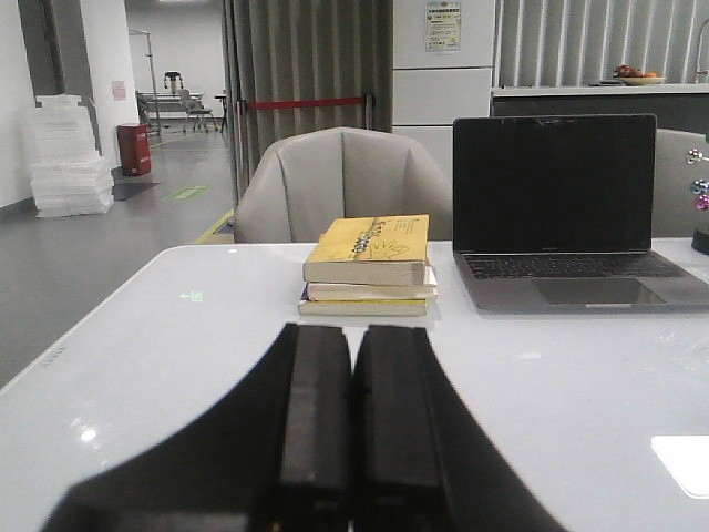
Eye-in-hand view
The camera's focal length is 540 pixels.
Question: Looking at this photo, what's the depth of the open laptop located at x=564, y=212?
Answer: 83.5 centimetres.

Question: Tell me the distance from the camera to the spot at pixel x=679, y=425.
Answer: 43.9 centimetres.

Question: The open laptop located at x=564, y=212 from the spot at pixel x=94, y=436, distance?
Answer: 69.0 centimetres.

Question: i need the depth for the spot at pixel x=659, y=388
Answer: 49.1 centimetres.

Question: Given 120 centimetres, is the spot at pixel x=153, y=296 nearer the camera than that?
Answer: Yes.

